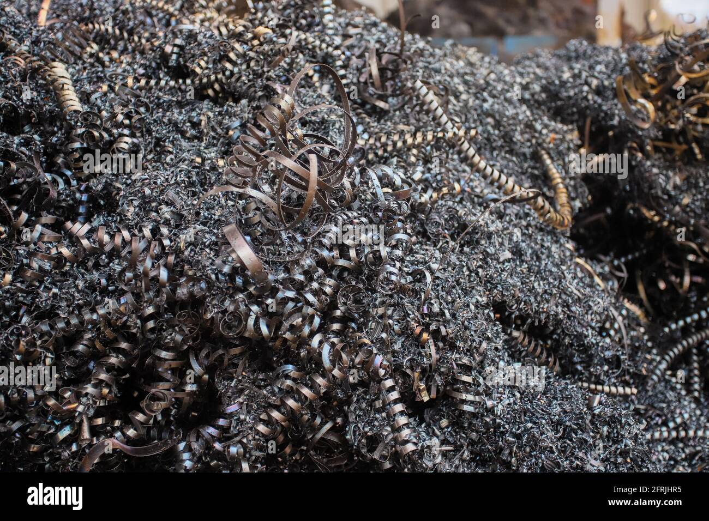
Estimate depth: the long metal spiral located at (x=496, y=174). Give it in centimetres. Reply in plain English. About 91.6 cm.
